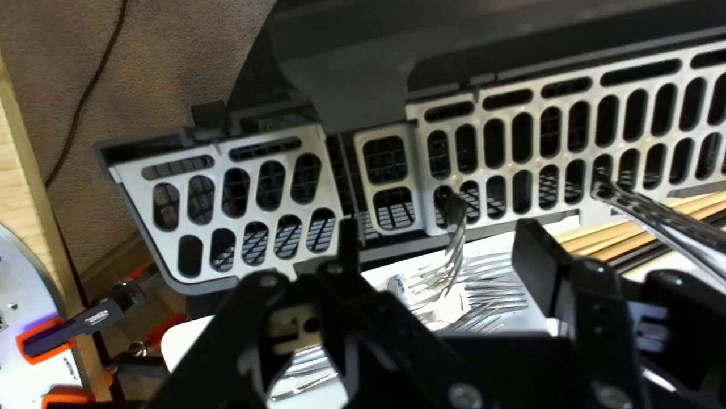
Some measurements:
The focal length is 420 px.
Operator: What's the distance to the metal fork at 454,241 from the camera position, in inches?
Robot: ~7.8 inches.
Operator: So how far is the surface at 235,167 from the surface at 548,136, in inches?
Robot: ~5.4 inches.
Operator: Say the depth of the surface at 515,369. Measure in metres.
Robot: ~0.086 metres.
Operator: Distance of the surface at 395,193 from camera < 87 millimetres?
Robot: No.
